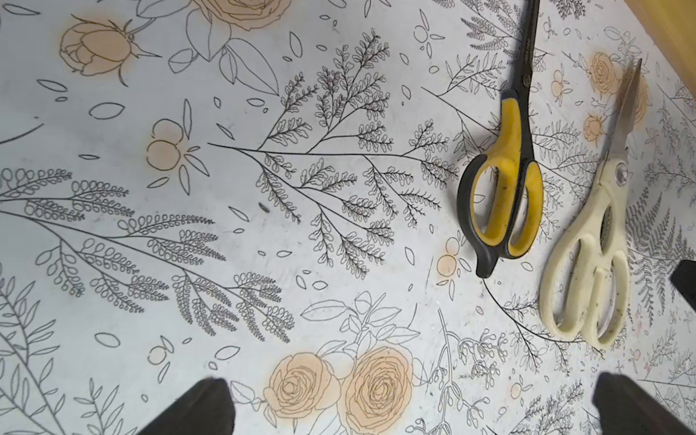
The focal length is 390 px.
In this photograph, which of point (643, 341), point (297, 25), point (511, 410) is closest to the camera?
point (297, 25)

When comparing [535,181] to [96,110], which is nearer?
[96,110]

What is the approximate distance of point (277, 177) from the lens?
166 mm

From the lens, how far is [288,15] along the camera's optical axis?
0.523 feet

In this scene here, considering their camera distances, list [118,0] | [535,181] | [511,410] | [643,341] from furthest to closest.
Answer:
[643,341] → [511,410] → [535,181] → [118,0]

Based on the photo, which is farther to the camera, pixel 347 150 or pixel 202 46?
pixel 347 150

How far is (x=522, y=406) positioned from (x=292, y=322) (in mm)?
159

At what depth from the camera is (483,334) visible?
22.2cm

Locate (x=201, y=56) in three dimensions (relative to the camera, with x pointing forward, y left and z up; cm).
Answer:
(15.0, 5.3, 5.6)

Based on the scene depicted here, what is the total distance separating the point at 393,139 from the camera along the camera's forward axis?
18.6cm

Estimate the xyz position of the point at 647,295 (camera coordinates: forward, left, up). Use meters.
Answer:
(0.291, -0.239, -0.059)

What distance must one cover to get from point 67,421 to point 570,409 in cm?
27.0

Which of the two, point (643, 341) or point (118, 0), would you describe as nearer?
point (118, 0)

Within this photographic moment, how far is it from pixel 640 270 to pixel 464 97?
21.1 centimetres

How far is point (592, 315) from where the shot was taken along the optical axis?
247 millimetres

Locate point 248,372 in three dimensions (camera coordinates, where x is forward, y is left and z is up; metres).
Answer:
(0.171, 0.038, -0.056)

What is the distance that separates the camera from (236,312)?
0.167m

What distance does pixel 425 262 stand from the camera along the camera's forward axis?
20.1 centimetres

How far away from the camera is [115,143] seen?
14.4 centimetres

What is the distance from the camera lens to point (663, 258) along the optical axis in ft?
0.972

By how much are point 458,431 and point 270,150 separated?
17.2 cm

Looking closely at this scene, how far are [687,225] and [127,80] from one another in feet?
1.352

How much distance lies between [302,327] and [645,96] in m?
0.295
